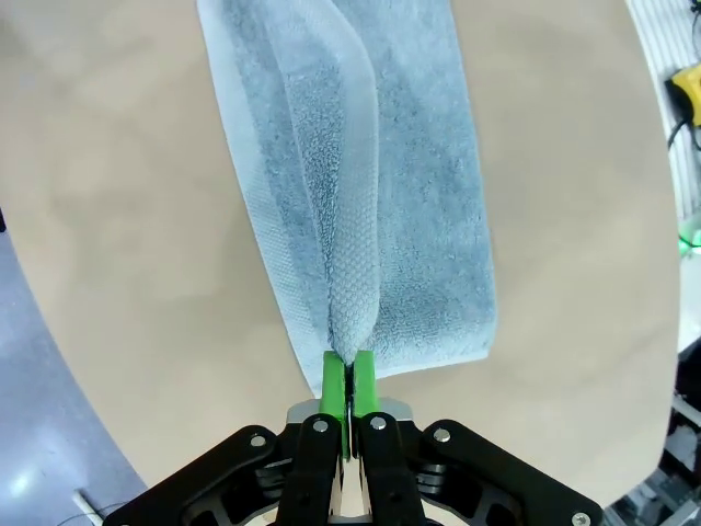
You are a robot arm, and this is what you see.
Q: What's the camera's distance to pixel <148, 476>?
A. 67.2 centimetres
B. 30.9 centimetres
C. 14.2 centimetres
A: B
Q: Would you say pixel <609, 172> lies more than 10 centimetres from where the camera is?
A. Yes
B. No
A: A
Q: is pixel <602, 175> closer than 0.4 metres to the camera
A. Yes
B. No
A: A
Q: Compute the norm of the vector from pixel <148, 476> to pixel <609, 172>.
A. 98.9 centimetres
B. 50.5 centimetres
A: B
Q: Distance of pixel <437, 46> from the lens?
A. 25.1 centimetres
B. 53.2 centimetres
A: A
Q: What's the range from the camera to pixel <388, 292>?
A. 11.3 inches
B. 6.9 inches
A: A
